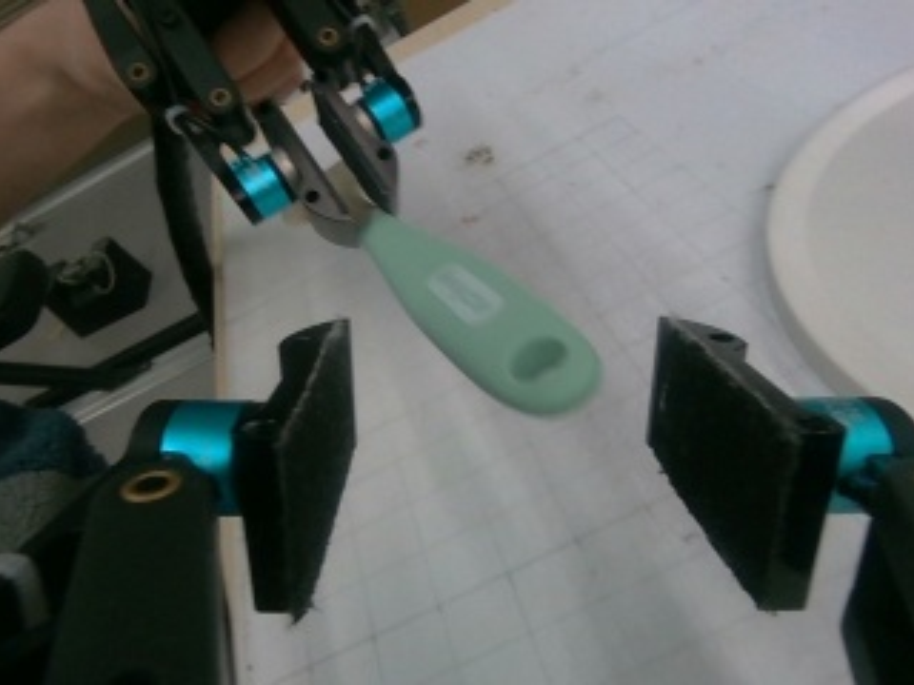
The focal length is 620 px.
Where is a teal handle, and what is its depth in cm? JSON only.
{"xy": [509, 341], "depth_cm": 9.1}
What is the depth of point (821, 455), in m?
0.069
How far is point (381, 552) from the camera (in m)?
0.217
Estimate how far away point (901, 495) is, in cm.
6.3
